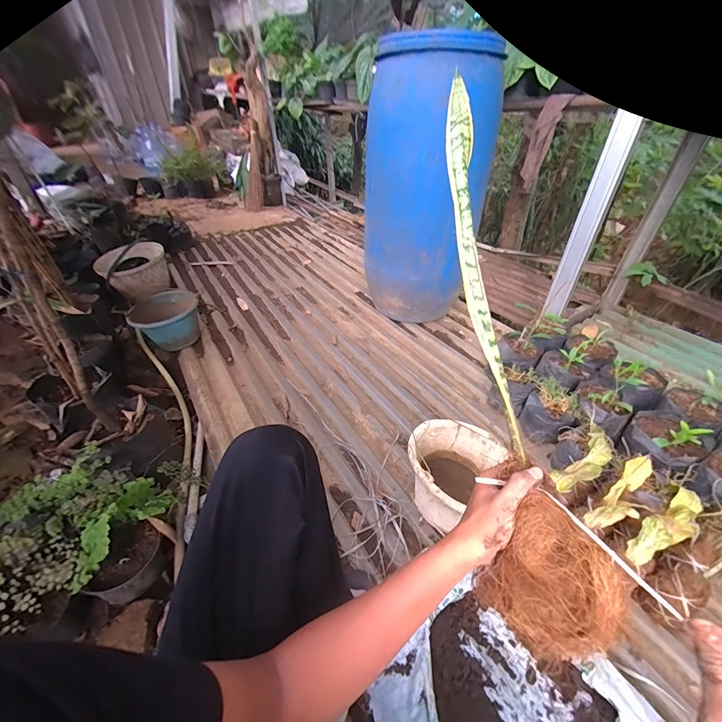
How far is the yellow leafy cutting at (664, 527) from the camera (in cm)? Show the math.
Edge pixels: (630, 561), (700, 499)
True size ~ 18.4 cm
Apparent size = sqrt((700 - 630)**2 + (561 - 499)**2) = 94 px
Focal length ~ 330 px
Distance from the camera = focal length * true size / apparent size = 330 * 18.4 / 94 = 64.6 cm
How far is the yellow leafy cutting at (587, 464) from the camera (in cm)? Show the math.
Edge pixels: (608, 438), (559, 492)
True size ~ 17.1 cm
Apparent size = sqrt((608 - 559)**2 + (492 - 438)**2) = 73 px
Distance from the camera = focal length * true size / apparent size = 330 * 17.1 / 73 = 77.3 cm
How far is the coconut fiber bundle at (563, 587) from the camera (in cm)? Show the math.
Edge pixels: (514, 522), (623, 634)
True size ~ 14.7 cm
Apparent size = sqrt((623 - 514)**2 + (634 - 522)**2) = 156 px
Distance from the camera = focal length * true size / apparent size = 330 * 14.7 / 156 = 31.1 cm
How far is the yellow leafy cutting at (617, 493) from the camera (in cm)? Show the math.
Edge pixels: (650, 459), (594, 531)
True size ~ 19.2 cm
Apparent size = sqrt((650 - 594)**2 + (531 - 459)**2) = 91 px
Distance from the camera = focal length * true size / apparent size = 330 * 19.2 / 91 = 69.6 cm
